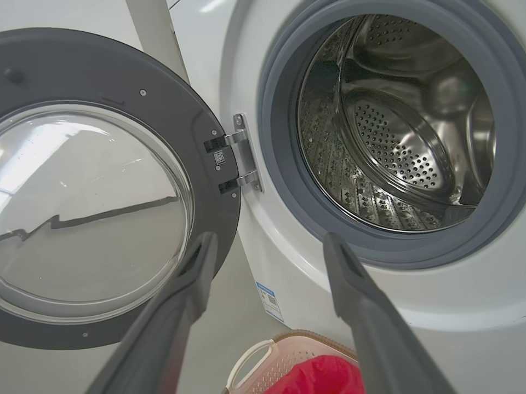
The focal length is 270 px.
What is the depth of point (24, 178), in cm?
29.6
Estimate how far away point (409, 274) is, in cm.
33.4
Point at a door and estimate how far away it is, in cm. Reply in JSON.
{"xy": [76, 61], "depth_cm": 29.9}
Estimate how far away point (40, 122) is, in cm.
29.4
